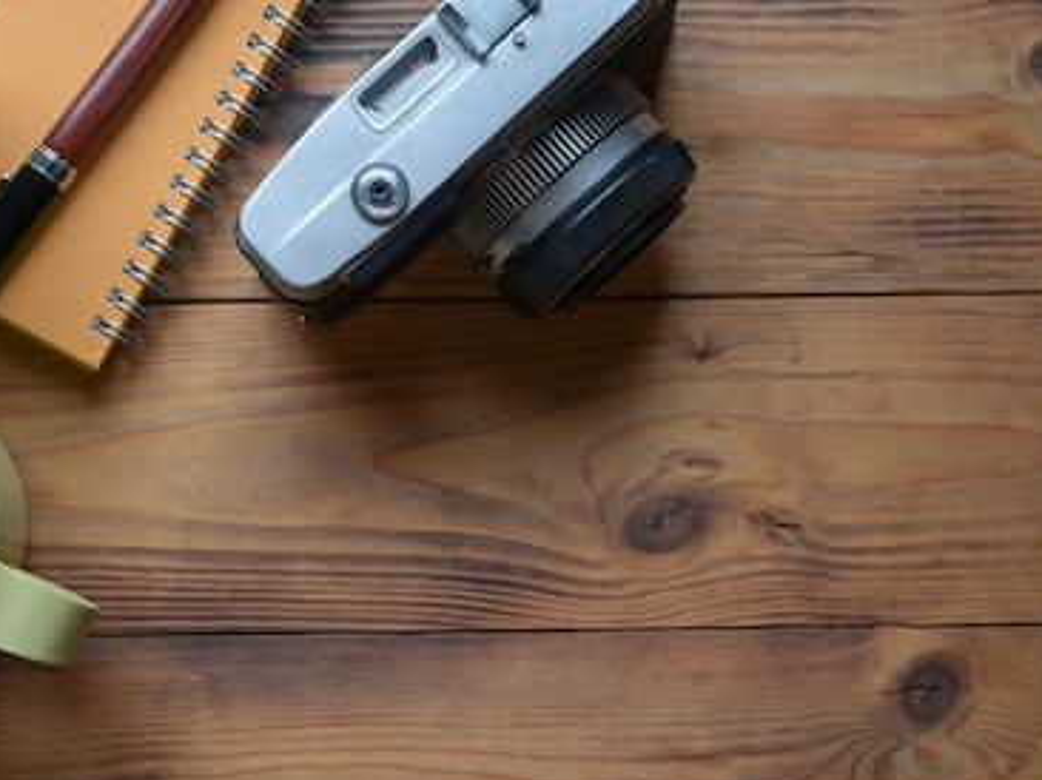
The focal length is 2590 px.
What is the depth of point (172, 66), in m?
0.68
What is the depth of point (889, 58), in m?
0.69
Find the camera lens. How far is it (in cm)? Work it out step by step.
Pixel: (576, 200)
Endpoints: (493, 280), (659, 123)
Size in the image = √((659 − 493)² + (280 − 123)²) = 228 px
True size ≈ 5.7 cm
Distance = focal length × true size ÷ size in the image = 2590 × 5.7 ÷ 228 = 64.8 cm
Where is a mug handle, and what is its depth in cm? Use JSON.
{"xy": [27, 616], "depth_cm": 62.4}
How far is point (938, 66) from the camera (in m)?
0.69
